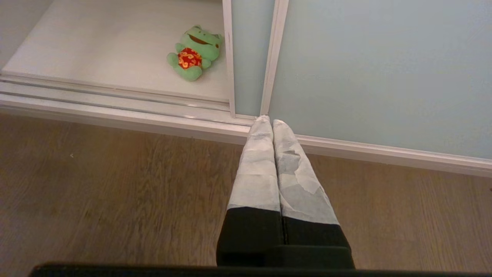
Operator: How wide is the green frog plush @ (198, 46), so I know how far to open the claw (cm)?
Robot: 15.8
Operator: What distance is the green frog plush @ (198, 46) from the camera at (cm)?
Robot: 73.0
